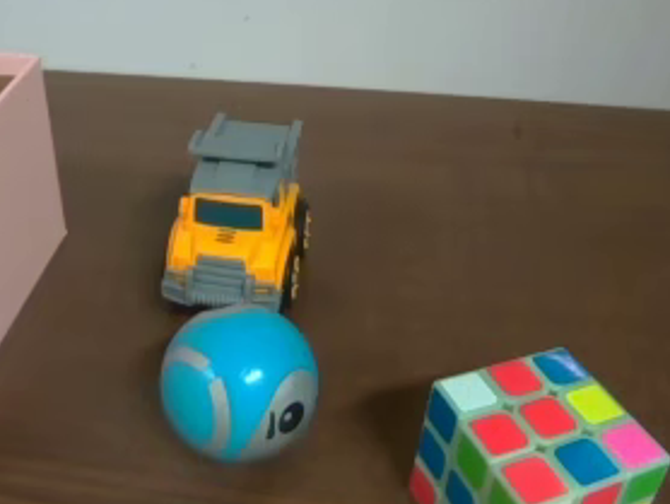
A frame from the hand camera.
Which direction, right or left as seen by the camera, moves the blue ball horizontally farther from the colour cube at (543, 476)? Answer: Left
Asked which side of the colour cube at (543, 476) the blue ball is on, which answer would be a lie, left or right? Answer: Right
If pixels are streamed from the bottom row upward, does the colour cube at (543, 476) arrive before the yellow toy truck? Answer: Yes
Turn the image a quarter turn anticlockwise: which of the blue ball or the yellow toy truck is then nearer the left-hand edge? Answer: The yellow toy truck
